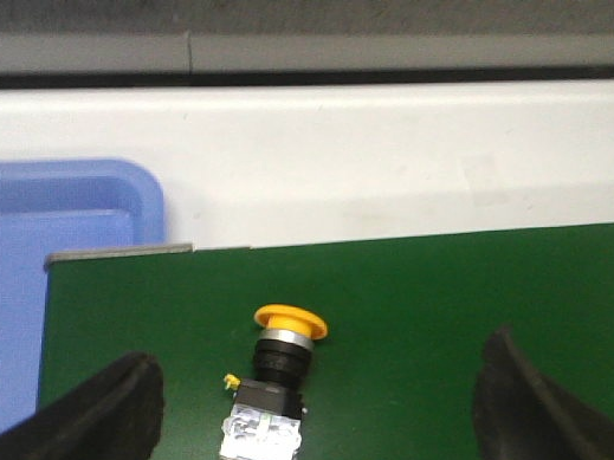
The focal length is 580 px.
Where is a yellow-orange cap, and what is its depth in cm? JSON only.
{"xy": [275, 316], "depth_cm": 30.0}
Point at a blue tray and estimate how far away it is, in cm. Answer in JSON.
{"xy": [12, 213], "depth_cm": 38.9}
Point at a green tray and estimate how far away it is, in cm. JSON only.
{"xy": [601, 300], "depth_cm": 34.4}
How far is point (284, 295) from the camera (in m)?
0.323
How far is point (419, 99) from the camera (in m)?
0.490
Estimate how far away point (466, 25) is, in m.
0.442
